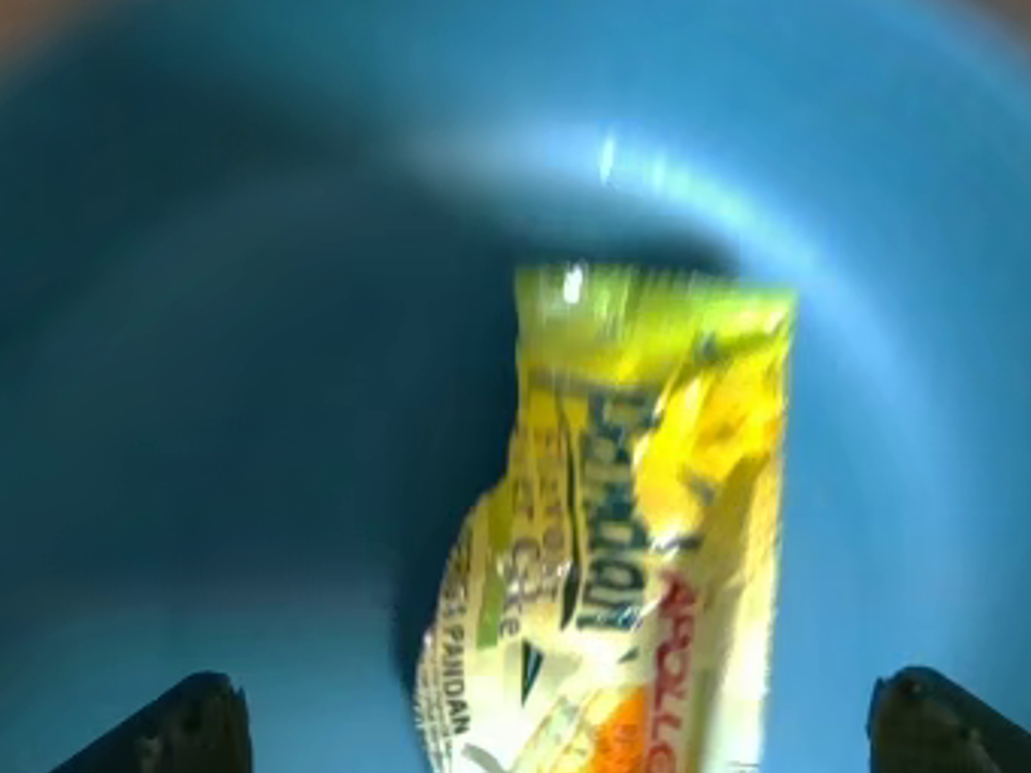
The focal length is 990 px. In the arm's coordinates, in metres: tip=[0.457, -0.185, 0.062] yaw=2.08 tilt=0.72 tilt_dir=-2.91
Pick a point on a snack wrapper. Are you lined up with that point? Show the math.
Snack wrapper: pixel (595, 641)
Going straight down, the gripper lands at: (472, 688)
Offset right in the image ≈ 0.016 m
Offset up in the image ≈ 0.006 m
Image right, in the arm's axes = (cos(yaw), sin(yaw)) = (cos(2.08), sin(2.08)) = (-0.487, 0.873)
Image up, in the arm's axes = (-sin(yaw), cos(yaw)) = (-0.873, -0.487)
Move = offset right * image right + offset up * image up = 0.016 * (-0.487, 0.873) + 0.006 * (-0.873, -0.487) = (-0.013, 0.011) m
Target = tip + move = (0.457, -0.185) + (-0.013, 0.011) = (0.444, -0.174) m
Distance to move = sqrt((-0.013)^2 + 0.011^2) = 0.017 m
Lined up (within 0.02 m)? 0.017 < 0.02, so yes
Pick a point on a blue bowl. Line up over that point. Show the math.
Blue bowl: pixel (104, 416)
Going straight down, the gripper lands at: (472, 688)
Offset right in the image ≈ -0.053 m
Offset up in the image ≈ 0.036 m
Image right, in the arm's axes = (cos(yaw), sin(yaw)) = (cos(2.08), sin(2.08)) = (-0.487, 0.873)
Image up, in the arm's axes = (-sin(yaw), cos(yaw)) = (-0.873, -0.487)
Move = offset right * image right + offset up * image up = -0.053 * (-0.487, 0.873) + 0.036 * (-0.873, -0.487) = (-0.006, -0.064) m
Target = tip + move = (0.457, -0.185) + (-0.006, -0.064) = (0.451, -0.249) m
Distance to move = sqrt((-0.006)^2 + (-0.064)^2) = 0.064 m
Lined up to begin with (within 0.02 m)? 0.064 >= 0.02, so no
